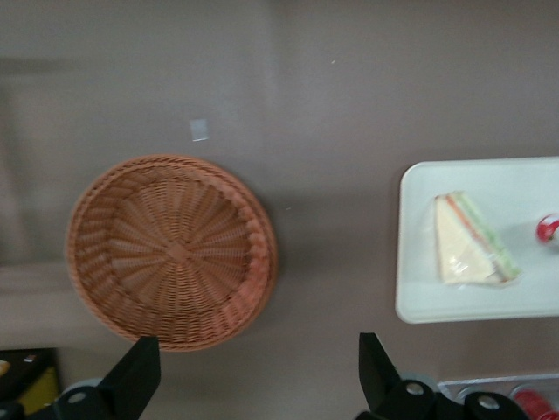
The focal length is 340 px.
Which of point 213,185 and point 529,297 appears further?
point 529,297

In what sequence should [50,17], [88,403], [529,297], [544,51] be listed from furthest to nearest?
[529,297]
[544,51]
[50,17]
[88,403]

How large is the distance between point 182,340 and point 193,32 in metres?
0.45

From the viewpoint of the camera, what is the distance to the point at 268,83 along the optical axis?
48.8cm

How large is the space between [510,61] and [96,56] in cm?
59.6

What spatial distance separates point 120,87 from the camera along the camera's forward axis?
0.48 m

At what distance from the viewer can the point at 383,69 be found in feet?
1.60

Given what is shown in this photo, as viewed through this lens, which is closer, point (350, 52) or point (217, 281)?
point (350, 52)

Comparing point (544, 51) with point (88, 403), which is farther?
point (544, 51)

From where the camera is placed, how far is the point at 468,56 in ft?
1.61

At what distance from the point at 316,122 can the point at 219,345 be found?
1.298 ft

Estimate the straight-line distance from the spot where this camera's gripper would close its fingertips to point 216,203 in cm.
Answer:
36.2

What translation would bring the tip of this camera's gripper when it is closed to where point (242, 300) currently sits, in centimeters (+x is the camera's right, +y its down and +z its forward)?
(-4.9, 7.9, 35.7)

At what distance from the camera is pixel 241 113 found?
495mm

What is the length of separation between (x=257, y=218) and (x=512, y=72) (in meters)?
0.43

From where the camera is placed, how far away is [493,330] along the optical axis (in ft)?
1.91

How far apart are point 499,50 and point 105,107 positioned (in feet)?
1.89

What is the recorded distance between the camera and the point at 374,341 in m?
0.13

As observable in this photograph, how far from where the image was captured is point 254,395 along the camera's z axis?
1.944ft

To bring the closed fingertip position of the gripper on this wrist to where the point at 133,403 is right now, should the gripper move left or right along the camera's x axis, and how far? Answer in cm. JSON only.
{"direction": "left", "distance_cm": 4.1}

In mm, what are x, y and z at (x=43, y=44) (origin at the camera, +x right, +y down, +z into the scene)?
(-331, -237, 468)

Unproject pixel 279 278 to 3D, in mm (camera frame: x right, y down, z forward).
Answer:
(-5, 103, 549)

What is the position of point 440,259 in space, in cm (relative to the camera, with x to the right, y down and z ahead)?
(25.8, 7.2, 55.0)

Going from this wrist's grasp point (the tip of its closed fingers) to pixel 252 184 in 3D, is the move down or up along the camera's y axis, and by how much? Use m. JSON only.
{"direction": "up", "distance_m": 0.099}

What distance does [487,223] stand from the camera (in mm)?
541

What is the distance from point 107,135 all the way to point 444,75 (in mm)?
501

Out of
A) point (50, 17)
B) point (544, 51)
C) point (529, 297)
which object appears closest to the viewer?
point (50, 17)
